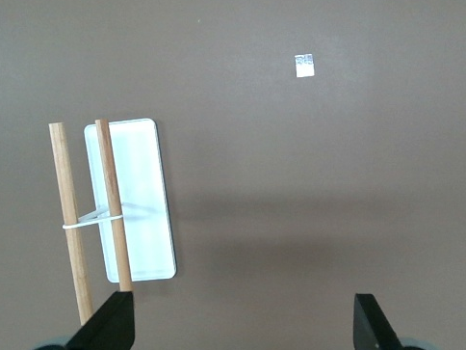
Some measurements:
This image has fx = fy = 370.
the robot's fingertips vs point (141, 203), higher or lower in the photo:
lower
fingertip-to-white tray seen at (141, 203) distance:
42.1 cm
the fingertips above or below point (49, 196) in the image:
below
